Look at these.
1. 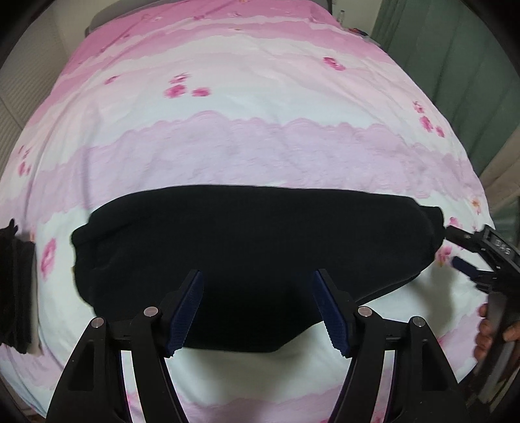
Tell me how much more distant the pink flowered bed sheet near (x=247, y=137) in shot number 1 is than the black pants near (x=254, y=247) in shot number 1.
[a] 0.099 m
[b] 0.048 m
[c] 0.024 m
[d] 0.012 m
a
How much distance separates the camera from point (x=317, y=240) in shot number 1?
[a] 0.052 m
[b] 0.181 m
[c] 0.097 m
b
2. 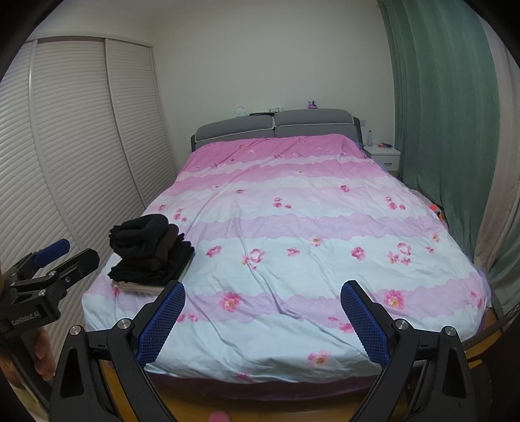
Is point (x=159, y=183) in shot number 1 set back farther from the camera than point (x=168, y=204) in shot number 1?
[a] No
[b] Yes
b
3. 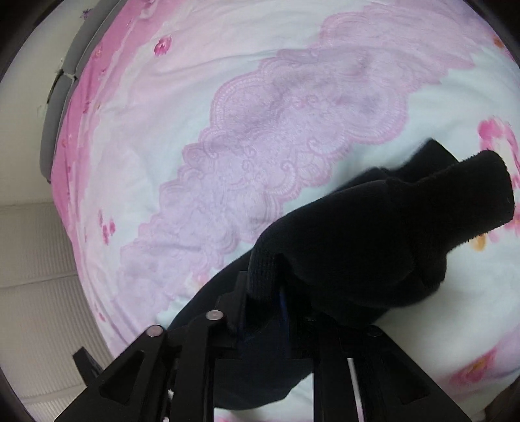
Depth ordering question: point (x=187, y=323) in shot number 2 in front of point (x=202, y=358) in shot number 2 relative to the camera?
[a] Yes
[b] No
b
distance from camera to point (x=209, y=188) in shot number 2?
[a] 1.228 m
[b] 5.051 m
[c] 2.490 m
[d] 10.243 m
a
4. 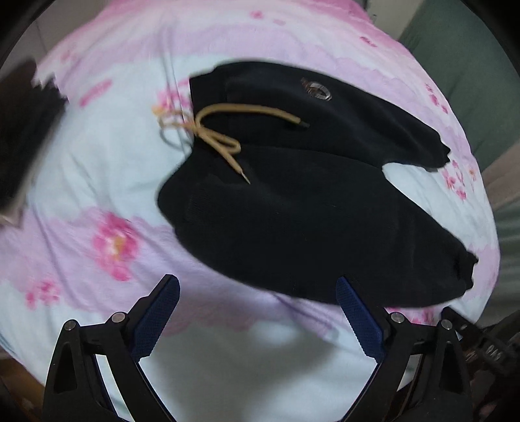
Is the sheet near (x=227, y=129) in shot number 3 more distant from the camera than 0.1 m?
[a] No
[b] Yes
b
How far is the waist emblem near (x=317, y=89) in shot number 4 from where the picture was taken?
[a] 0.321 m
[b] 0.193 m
b
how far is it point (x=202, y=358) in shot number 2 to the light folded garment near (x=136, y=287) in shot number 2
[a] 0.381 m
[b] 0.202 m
a
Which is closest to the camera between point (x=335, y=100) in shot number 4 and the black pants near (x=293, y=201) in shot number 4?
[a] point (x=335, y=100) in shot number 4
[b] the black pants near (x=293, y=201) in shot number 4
b
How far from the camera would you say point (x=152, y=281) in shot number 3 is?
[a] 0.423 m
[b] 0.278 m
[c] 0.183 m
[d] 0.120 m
b
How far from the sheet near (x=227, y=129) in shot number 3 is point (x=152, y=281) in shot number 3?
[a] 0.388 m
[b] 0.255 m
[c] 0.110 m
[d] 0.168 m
b
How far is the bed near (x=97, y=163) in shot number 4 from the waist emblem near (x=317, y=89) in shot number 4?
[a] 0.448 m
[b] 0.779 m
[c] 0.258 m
c
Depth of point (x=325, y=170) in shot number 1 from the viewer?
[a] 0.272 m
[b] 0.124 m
a
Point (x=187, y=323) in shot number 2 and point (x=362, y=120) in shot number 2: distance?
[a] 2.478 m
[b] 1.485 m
a
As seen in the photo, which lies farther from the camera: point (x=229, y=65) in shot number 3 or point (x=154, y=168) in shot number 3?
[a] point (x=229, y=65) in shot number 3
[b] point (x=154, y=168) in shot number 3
b
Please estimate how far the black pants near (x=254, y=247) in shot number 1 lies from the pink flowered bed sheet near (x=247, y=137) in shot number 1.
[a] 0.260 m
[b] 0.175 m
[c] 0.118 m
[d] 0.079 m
b
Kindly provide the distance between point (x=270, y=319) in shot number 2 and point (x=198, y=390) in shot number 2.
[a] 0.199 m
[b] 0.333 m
b
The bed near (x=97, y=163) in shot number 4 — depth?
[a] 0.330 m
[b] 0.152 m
b
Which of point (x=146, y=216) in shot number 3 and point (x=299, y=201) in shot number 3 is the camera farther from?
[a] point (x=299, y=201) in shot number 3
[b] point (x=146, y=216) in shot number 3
b
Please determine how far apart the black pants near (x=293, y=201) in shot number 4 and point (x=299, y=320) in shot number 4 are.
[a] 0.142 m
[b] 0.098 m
b
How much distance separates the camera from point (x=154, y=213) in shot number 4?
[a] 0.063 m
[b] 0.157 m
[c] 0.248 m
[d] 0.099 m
b
